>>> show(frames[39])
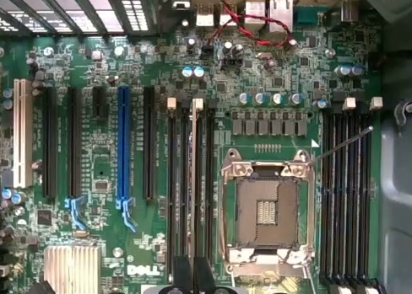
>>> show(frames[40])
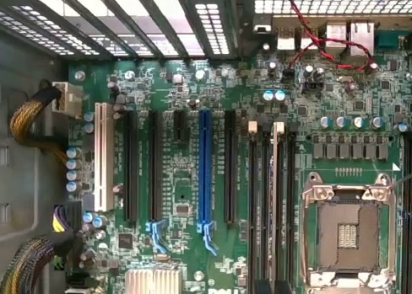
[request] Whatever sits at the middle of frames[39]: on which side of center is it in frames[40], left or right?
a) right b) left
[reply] a) right
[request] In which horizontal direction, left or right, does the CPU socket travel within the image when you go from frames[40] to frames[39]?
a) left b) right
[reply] a) left
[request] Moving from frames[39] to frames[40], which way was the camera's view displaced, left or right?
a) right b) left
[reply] b) left
